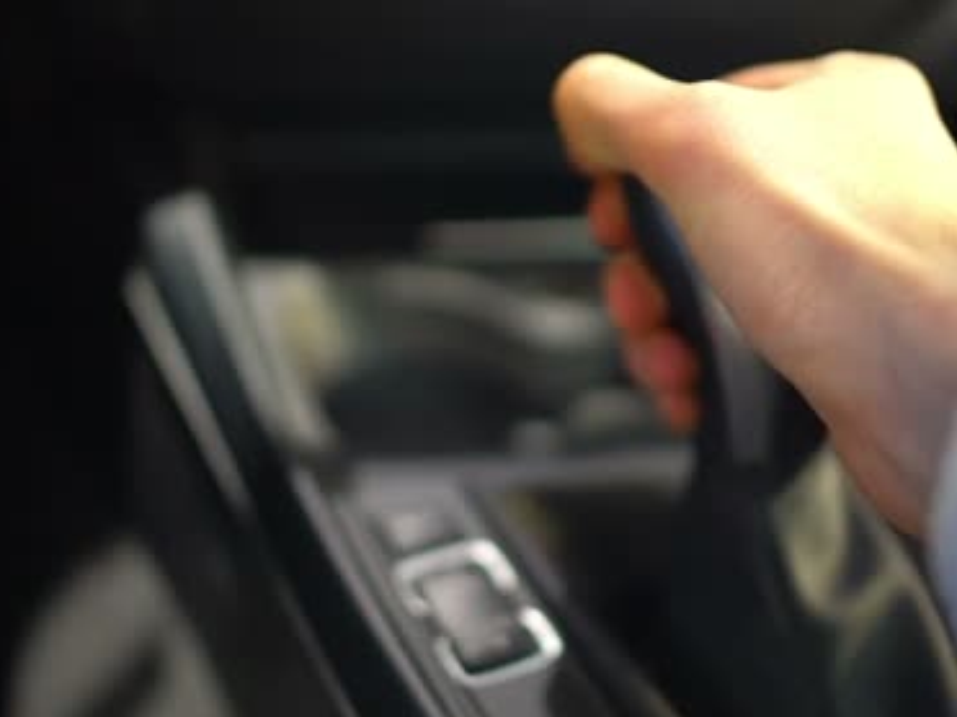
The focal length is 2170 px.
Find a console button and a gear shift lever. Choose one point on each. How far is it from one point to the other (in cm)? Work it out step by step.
Console button: pixel (478, 620), depth ≈ 60.9 cm
Gear shift lever: pixel (728, 372), depth ≈ 59.1 cm
Gap in the image plane ≈ 9.8 cm
Depth gap = 60.9 - 59.1 = 1.8 cm
Total distance = √(gap in the image plane² + depth gap²) = √(9.8² + 1.8²) = 10.0 cm
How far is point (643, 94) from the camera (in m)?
0.551
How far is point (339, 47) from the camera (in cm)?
70.0
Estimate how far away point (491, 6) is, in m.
0.681
